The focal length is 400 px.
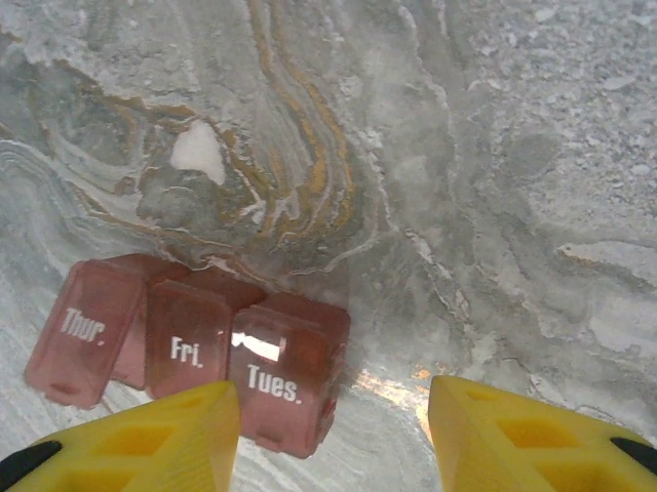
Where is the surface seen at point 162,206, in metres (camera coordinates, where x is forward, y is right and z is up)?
(0.138, -0.058, 0.014)

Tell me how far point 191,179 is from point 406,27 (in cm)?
8.0

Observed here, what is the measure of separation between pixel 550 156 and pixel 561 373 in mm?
56

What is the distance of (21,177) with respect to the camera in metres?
0.159

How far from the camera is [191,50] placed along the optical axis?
12.5 centimetres

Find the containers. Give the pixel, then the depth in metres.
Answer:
(185, 349), 0.115 metres

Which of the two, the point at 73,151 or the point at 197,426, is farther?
the point at 73,151

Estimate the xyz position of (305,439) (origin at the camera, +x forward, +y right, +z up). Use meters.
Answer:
(0.107, -0.007, -0.052)

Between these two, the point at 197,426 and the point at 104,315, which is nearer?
the point at 197,426

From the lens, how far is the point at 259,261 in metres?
0.129

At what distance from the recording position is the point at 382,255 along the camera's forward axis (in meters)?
0.115

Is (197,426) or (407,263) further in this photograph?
(407,263)

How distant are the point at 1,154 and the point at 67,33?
0.059m

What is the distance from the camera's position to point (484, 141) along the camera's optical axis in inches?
4.00

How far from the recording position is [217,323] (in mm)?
110

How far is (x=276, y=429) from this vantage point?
0.109 meters

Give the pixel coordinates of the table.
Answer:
(513, 154)

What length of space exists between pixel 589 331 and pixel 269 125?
0.104 m

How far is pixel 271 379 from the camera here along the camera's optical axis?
10.7 cm
